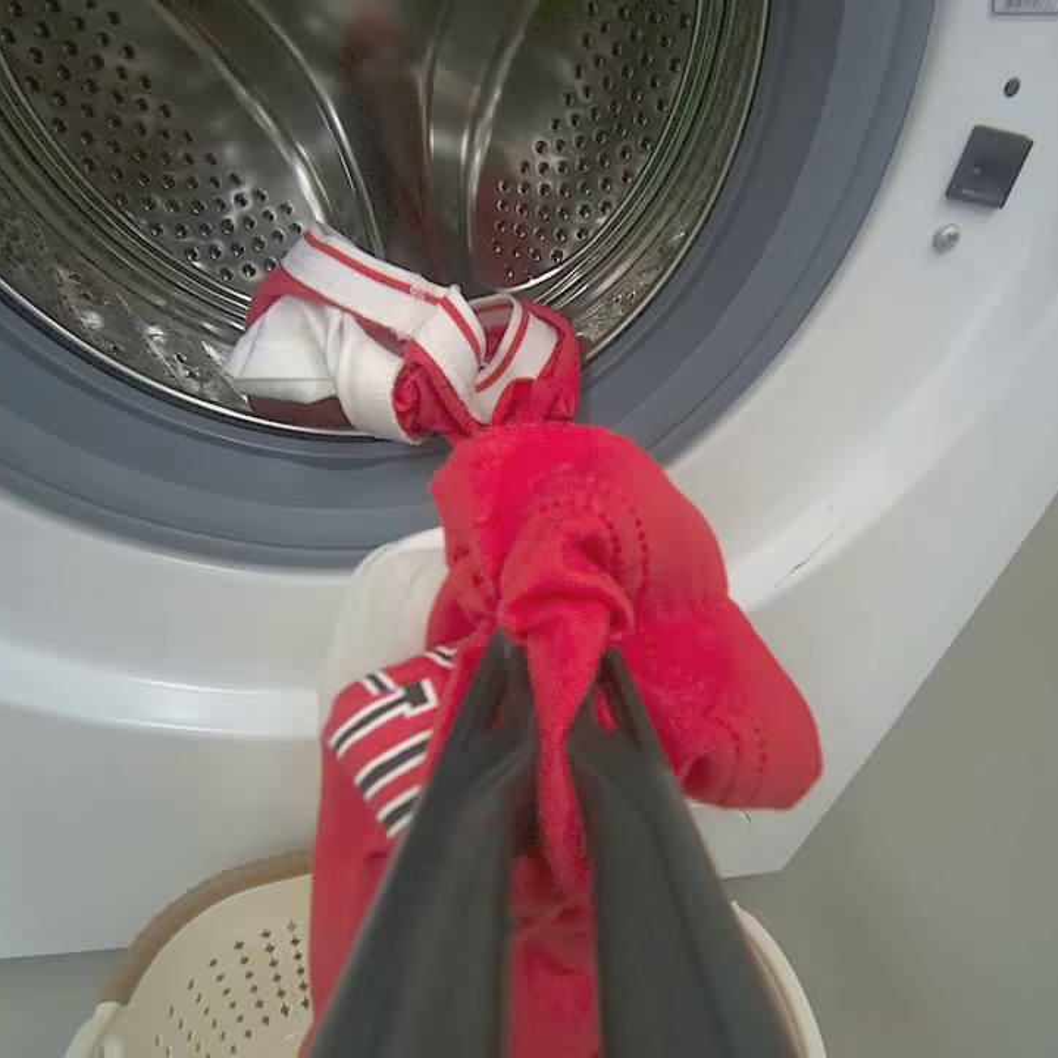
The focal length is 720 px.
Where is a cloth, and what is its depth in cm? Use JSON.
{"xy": [447, 365], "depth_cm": 25.4}
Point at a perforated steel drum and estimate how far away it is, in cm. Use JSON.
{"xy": [121, 141], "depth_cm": 47.4}
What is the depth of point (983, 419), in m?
0.269
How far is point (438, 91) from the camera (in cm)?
47.8
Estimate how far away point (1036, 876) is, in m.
0.579
